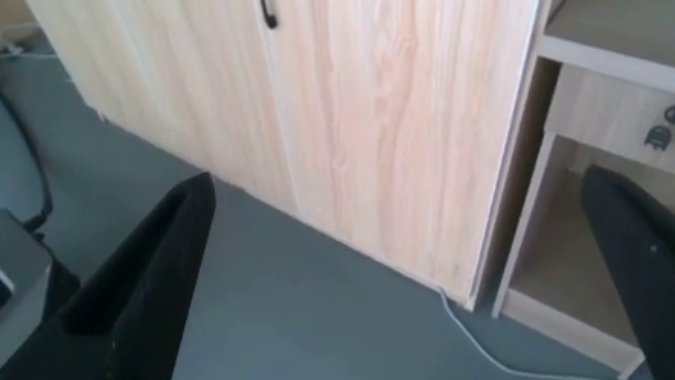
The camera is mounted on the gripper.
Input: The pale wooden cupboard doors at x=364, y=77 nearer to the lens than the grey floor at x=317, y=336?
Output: yes
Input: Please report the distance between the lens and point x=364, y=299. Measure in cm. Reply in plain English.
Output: In camera coordinates, point x=364, y=299 has a depth of 106.2cm.
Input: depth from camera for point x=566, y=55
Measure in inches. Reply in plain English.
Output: In camera coordinates, point x=566, y=55 has a depth of 21.9in.
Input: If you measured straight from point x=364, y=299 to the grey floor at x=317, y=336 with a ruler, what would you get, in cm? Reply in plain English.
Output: The segment joining point x=364, y=299 and the grey floor at x=317, y=336 has a length of 12.7cm.
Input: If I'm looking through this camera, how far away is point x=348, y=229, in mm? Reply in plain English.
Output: Point x=348, y=229 lies at roughly 1034mm from the camera.
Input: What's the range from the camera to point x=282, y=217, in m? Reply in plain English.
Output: The estimated depth of point x=282, y=217 from the camera is 1.206m.
